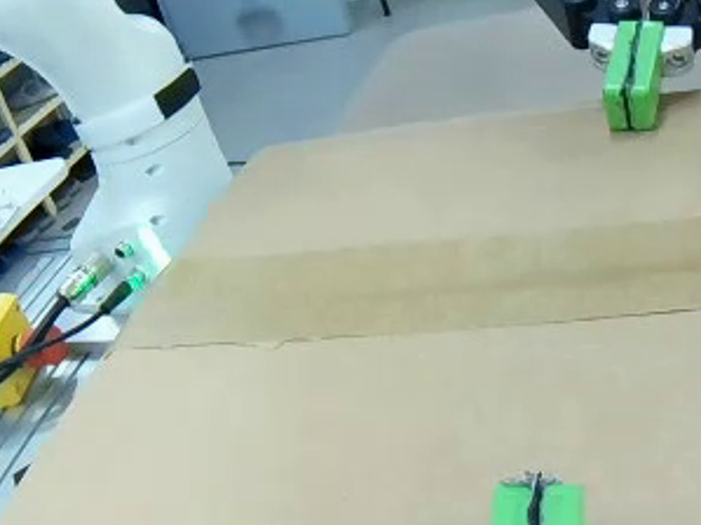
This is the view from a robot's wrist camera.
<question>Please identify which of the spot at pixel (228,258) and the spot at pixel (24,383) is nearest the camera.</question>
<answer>spot at pixel (228,258)</answer>
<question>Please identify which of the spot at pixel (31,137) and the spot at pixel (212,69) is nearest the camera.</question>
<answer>spot at pixel (31,137)</answer>
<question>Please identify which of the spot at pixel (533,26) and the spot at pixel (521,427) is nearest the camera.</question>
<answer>spot at pixel (521,427)</answer>
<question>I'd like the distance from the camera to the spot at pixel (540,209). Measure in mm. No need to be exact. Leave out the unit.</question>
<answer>264</answer>
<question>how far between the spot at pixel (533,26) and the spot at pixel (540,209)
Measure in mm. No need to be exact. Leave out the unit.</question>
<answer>507</answer>
